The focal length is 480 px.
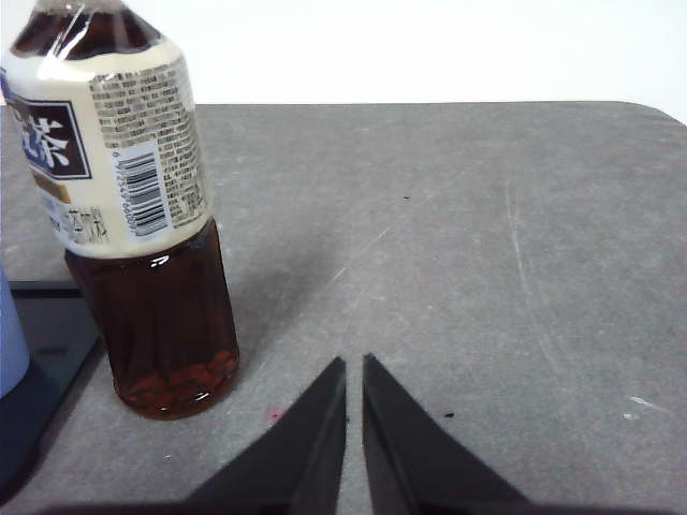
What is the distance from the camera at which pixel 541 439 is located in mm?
238

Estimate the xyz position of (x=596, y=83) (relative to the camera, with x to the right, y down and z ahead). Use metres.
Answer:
(0.337, -0.239, 0.672)

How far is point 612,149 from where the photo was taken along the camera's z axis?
0.55 meters

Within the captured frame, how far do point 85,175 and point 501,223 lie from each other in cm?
32.6

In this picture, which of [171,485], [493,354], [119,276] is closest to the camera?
[119,276]

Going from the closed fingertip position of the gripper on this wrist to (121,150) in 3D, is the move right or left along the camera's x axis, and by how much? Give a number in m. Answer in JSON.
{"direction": "left", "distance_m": 0.081}

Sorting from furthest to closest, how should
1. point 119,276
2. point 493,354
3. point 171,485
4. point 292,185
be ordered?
point 292,185
point 493,354
point 171,485
point 119,276

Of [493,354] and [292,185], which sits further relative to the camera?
[292,185]

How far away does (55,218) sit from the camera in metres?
0.19

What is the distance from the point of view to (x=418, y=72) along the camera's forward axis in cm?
66.2

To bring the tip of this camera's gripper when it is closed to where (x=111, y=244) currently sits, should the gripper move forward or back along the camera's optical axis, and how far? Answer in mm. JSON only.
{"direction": "forward", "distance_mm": 63}

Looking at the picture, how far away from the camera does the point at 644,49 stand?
647 mm

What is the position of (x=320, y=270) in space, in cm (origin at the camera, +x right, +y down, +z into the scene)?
(-2.3, 1.1, 35.3)

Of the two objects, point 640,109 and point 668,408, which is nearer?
point 668,408

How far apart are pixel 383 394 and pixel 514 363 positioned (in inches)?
8.05

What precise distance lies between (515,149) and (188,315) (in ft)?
1.44

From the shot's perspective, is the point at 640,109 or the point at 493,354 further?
the point at 640,109

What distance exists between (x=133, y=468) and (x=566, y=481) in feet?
0.65

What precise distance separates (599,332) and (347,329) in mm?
157

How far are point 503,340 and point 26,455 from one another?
25.6 centimetres

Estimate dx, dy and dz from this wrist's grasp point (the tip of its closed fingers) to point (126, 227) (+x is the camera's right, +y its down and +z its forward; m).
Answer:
(-0.087, -0.040, 0.061)

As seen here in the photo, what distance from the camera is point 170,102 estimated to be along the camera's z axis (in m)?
0.18

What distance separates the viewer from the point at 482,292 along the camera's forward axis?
1.095ft

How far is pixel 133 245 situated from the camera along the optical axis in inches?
7.44

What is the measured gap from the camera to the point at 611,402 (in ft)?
0.84

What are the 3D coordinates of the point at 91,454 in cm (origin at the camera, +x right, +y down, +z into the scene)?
(-12.3, 9.4, 23.0)

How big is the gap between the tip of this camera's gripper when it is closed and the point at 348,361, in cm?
16.1
